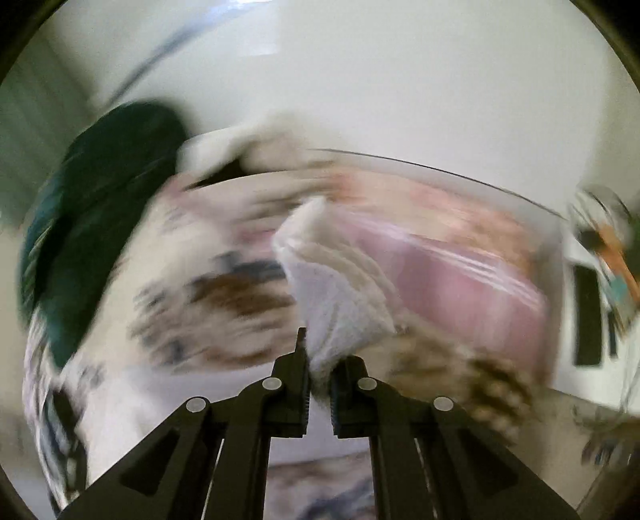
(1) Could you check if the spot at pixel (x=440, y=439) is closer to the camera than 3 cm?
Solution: no
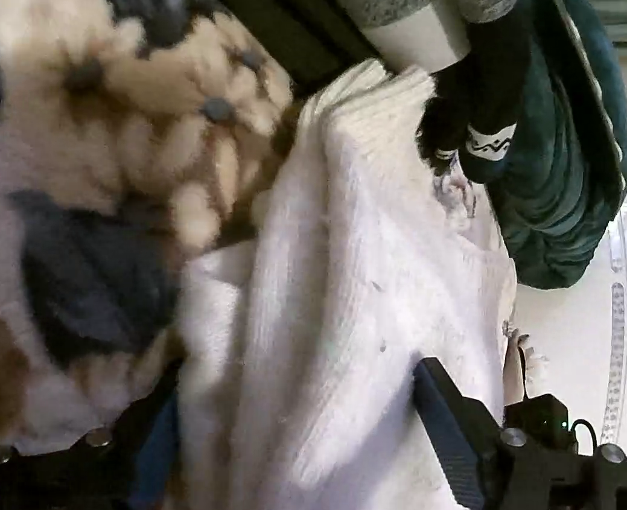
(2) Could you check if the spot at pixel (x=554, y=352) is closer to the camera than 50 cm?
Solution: no
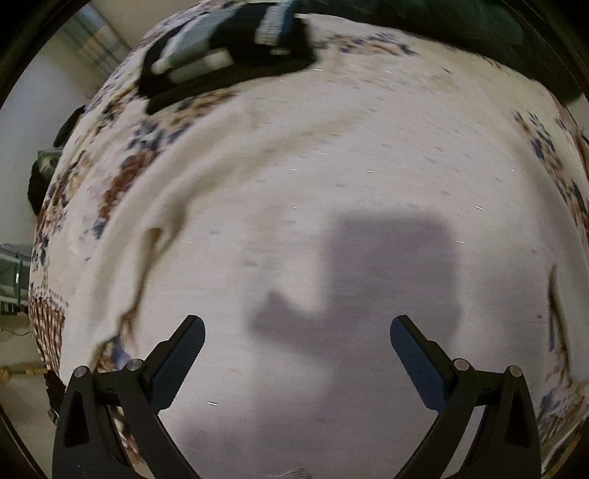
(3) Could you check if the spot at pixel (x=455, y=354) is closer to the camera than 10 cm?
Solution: no
